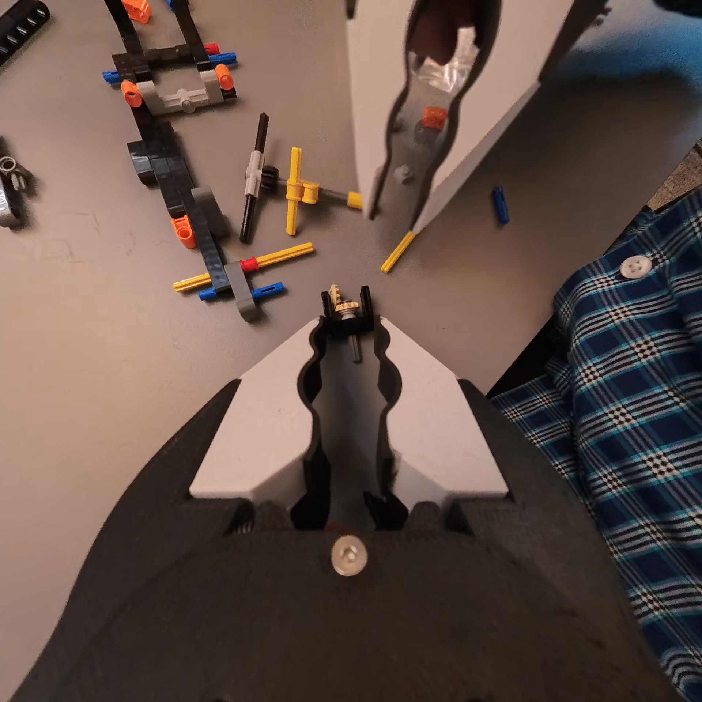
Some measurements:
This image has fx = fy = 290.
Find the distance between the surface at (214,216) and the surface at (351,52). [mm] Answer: 85 millimeters
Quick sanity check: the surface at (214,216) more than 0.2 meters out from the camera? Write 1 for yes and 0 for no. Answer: 0
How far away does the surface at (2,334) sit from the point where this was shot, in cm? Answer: 13.4 centimeters
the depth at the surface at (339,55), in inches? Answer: 7.5 inches
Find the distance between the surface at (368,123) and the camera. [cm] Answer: 11.5 centimeters
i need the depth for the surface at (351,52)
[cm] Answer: 10.4 centimeters
